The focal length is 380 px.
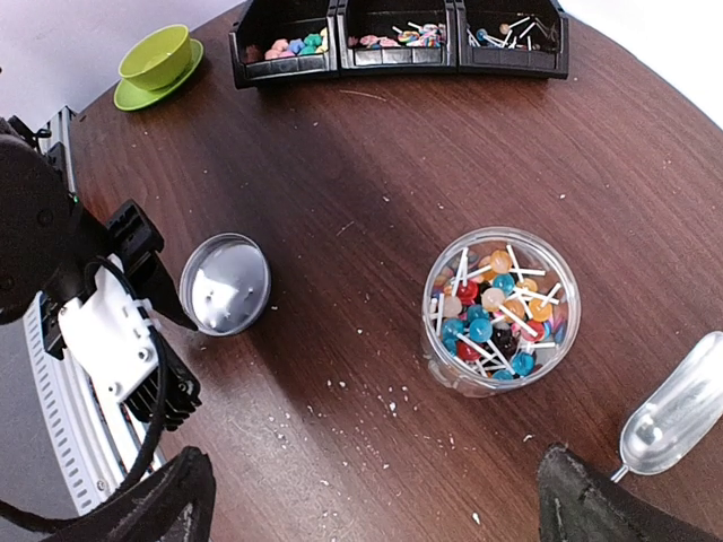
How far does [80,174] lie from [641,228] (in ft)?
2.16

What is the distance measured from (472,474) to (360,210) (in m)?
0.23

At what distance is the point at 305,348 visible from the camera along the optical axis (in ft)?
0.94

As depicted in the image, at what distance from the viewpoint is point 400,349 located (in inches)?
10.94

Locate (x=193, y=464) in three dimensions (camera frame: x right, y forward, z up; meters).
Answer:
(-0.046, 0.085, -0.052)

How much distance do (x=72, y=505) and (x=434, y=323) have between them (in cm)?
38.2

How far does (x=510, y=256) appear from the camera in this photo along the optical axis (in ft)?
0.71

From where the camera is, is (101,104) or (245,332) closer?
(245,332)

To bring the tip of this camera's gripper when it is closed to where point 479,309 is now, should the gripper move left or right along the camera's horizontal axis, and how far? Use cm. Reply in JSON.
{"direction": "right", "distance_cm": 6.4}

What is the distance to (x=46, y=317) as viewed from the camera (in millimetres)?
184

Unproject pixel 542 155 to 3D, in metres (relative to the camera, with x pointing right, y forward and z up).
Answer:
(0.167, 0.328, 0.107)

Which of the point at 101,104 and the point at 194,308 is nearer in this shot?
the point at 194,308

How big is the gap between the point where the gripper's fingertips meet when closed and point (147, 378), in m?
0.12

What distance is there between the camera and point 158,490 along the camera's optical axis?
0.07 metres

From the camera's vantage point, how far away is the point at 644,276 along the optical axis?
0.27m

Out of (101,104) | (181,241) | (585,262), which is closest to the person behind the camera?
(585,262)

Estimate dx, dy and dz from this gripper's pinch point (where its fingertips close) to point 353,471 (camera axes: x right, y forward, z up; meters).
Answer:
(-0.012, 0.155, -0.090)

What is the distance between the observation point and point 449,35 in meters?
0.33

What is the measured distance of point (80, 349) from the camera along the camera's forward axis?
160 millimetres

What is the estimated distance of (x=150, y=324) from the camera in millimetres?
164

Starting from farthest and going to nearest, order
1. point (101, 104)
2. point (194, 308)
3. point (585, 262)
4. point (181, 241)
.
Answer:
point (101, 104)
point (181, 241)
point (194, 308)
point (585, 262)

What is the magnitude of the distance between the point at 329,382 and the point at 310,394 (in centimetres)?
1.7

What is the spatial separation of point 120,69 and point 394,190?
16.73 inches

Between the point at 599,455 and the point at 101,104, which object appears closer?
the point at 599,455

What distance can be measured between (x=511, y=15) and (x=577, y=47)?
9.7cm

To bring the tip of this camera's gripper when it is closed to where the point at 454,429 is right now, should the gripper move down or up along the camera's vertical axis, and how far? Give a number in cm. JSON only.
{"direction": "down", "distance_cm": 6.0}

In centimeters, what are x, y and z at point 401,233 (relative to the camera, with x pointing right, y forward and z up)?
(2.8, 31.4, 2.9)
